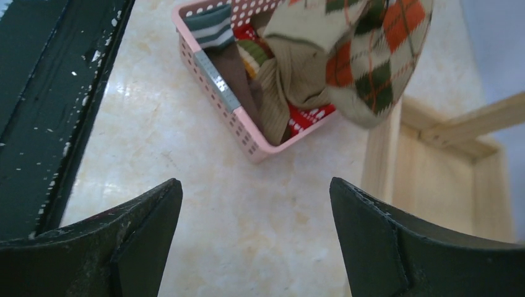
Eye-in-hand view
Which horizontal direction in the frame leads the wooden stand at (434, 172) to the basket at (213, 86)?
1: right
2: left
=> 2: left
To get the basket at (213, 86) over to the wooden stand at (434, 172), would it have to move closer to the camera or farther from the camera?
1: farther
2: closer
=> 1: farther
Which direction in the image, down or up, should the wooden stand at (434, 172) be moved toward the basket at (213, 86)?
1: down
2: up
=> 2: up
